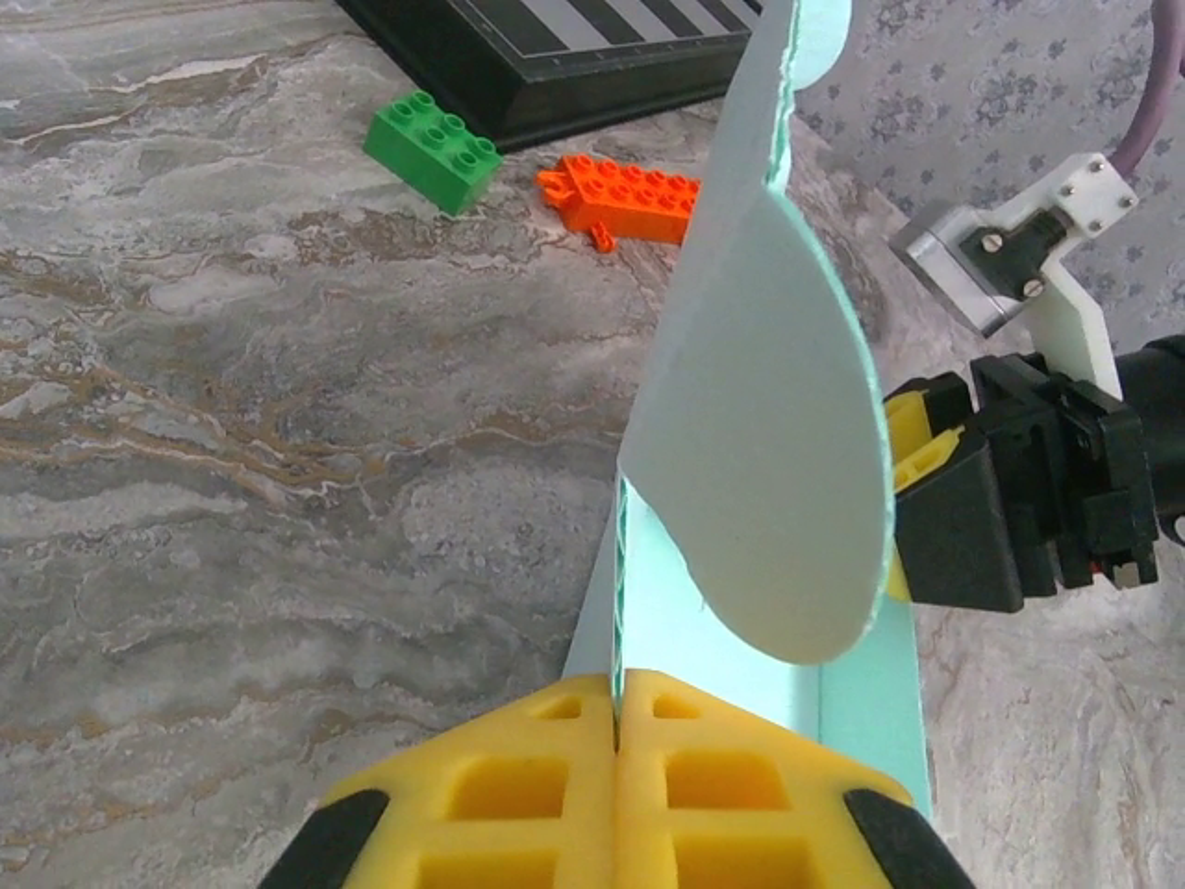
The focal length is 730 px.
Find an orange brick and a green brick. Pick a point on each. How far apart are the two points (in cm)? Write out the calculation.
Orange brick: pixel (602, 199), depth ~ 34.5 cm
Green brick: pixel (421, 143), depth ~ 29.8 cm
Offset in the image plane ~ 7.5 cm
Depth offset = 34.5 - 29.8 = 4.7 cm
Total distance = sqrt(offset in the image plane**2 + depth offset**2) = sqrt(7.5**2 + 4.7**2) = 8.9 cm
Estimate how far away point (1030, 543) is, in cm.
23.0
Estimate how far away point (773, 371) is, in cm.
7.0
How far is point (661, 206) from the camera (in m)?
0.372
